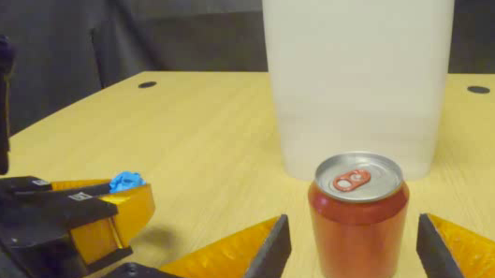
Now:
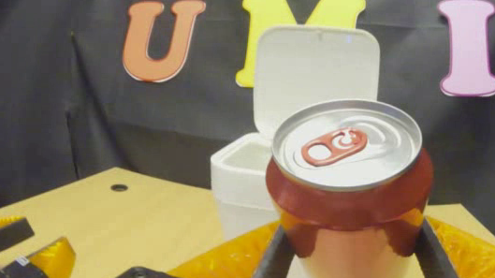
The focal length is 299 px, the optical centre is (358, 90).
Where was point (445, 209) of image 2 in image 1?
[491, 79]
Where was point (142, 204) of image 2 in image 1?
[171, 93]
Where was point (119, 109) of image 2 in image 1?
[145, 7]
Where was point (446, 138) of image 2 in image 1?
out of view
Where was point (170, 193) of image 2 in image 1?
[199, 81]
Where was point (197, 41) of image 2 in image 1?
out of view
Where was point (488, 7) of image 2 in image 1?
out of view
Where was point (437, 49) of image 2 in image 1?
out of view
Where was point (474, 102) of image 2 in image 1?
out of view
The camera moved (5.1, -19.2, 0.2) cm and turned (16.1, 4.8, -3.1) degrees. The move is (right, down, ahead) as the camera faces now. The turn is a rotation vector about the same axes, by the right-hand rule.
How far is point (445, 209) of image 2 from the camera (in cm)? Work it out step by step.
Match in image 1: (491, 79)
Lens distortion: too large to triangulate
Depth ≈ 76.2 cm
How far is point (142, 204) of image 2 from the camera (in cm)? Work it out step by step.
Match in image 1: (171, 93)
Lens distortion: too large to triangulate
Depth ≈ 56.2 cm
